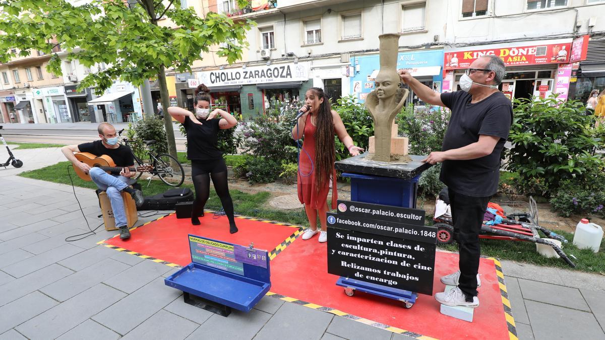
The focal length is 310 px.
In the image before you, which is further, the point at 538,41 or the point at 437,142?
the point at 538,41

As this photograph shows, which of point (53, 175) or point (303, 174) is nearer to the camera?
point (303, 174)

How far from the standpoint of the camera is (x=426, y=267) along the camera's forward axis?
253 cm

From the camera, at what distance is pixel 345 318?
2.62 metres

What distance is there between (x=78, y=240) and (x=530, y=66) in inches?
692

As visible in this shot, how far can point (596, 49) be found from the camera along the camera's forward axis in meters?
12.9

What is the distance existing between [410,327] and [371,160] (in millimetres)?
1425

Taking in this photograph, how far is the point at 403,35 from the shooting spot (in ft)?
52.7

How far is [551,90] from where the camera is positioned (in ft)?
46.4

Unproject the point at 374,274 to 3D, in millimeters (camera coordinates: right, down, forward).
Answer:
(632, 918, 2766)

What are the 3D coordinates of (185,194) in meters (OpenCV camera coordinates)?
(-2.09, 0.44, 5.61)

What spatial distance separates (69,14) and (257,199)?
4.41 m

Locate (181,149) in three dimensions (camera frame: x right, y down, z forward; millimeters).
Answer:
(-4711, -806, 12266)

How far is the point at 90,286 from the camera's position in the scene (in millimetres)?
3203

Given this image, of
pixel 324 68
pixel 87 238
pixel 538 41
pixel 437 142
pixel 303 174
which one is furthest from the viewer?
pixel 324 68

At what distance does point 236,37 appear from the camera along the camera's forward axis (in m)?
5.68

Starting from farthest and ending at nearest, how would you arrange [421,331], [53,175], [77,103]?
[77,103]
[53,175]
[421,331]

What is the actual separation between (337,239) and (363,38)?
655 inches

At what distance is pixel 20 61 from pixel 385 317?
41918 millimetres

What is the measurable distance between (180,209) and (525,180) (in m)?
5.58

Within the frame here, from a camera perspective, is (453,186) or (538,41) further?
(538,41)

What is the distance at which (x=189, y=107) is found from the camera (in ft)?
80.0

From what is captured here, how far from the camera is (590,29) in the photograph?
12.8 metres
